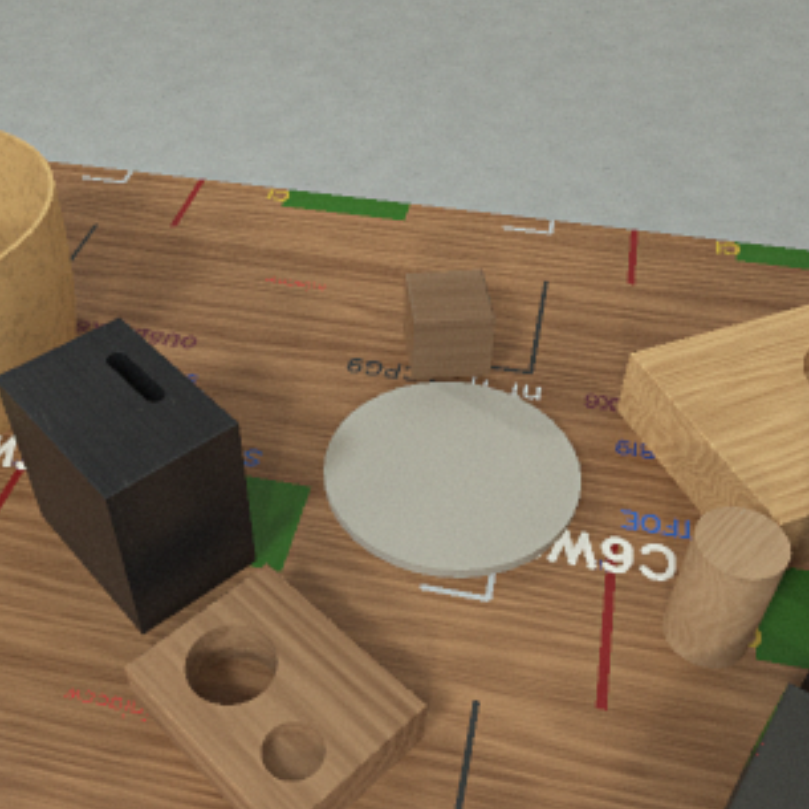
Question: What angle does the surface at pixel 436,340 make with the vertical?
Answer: 0°

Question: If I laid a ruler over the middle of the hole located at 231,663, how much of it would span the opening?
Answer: 2.5 cm

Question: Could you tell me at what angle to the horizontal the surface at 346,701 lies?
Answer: 0°

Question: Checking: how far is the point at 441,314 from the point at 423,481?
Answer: 6.3 cm

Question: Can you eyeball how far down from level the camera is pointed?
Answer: 43°

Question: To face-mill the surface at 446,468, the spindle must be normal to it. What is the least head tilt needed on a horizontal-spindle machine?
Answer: 90°

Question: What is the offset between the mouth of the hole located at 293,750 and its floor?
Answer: 0.6 cm

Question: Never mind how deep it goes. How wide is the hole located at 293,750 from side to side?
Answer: 1.7 cm

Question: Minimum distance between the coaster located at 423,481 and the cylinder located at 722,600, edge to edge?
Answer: 4.0 cm

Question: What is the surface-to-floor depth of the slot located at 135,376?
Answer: 1.2 cm

